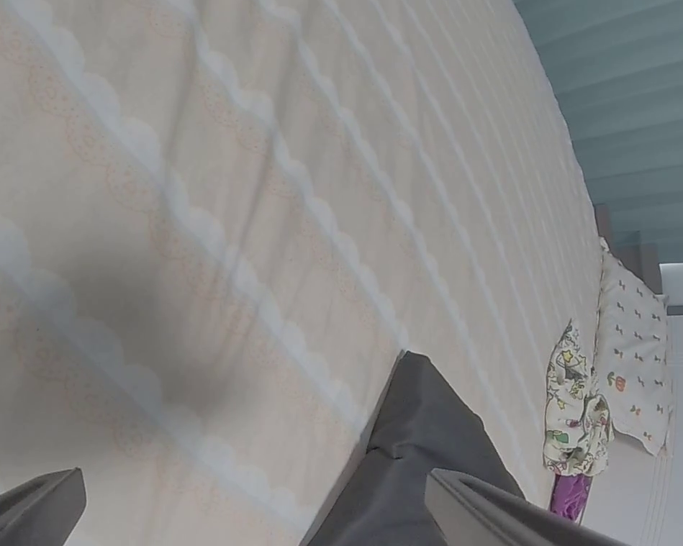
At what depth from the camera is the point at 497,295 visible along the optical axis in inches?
18.09

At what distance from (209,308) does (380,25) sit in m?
0.316

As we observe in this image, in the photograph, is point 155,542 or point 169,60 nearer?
point 155,542

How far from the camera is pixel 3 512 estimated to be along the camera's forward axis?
0.045m

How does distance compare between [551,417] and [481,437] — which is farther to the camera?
[551,417]

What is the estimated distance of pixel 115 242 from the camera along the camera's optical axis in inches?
5.52

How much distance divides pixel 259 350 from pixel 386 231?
5.68 inches

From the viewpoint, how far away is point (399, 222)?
0.995ft

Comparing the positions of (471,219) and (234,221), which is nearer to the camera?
(234,221)

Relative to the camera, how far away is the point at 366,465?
234 millimetres

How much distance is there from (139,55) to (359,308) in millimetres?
201

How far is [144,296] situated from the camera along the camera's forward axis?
0.485ft

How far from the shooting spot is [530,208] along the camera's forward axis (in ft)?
2.035

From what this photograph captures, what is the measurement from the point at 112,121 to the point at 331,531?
0.260m

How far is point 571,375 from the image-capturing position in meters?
0.653

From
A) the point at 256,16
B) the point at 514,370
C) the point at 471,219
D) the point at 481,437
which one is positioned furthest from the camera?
the point at 514,370

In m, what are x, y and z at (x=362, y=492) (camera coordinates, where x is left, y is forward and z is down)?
(-0.019, 0.222, 0.140)

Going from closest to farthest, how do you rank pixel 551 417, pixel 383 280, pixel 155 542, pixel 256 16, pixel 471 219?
pixel 155 542
pixel 256 16
pixel 383 280
pixel 471 219
pixel 551 417

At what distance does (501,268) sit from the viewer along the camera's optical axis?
0.478 metres

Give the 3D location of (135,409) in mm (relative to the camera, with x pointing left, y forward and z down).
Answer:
(87, 139, 60)

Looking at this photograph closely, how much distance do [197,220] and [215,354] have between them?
0.066 metres

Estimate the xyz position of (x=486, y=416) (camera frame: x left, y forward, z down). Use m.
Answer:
(-0.176, 0.420, 0.163)

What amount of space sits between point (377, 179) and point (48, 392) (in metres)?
0.254
